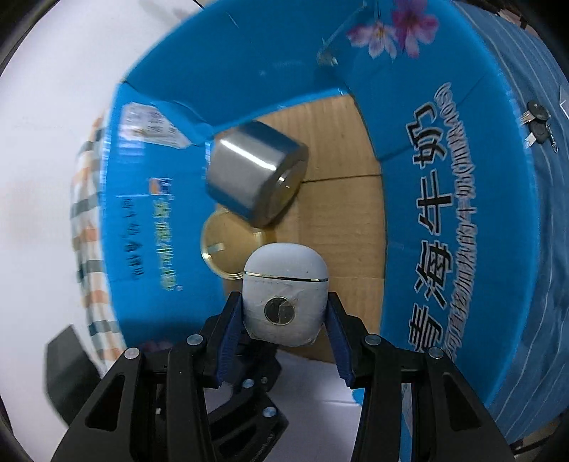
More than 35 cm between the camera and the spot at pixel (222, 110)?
Nope
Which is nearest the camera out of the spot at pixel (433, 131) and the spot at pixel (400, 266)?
The spot at pixel (433, 131)
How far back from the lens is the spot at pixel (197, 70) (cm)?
13.3 cm
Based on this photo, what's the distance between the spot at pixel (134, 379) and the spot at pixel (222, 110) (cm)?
21.7 cm
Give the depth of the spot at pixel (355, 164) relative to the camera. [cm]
15.7 cm
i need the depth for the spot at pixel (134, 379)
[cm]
4.7 cm
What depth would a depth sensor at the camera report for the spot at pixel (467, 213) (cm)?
7.0 cm
